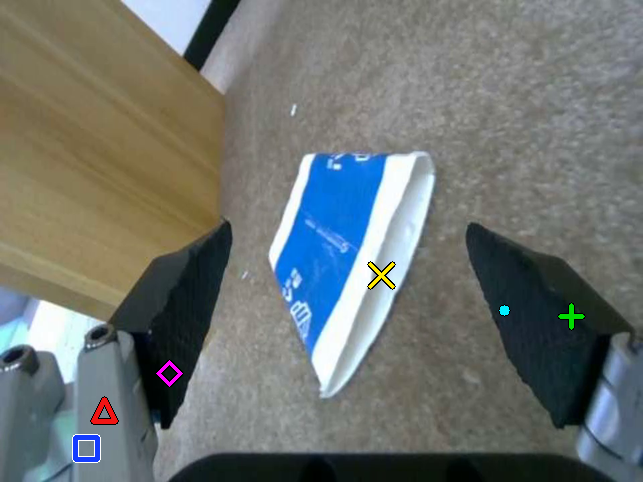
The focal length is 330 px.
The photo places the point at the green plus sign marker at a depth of 3.2 inches.
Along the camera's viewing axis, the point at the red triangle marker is 2.5 inches out.
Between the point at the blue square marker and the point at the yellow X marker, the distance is 6.9 inches.
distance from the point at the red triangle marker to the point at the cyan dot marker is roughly 4.3 inches
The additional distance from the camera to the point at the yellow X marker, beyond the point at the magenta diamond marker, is 5.1 inches.
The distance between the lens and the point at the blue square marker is 2.3 inches.
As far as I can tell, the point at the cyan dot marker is 4.1 inches from the camera.
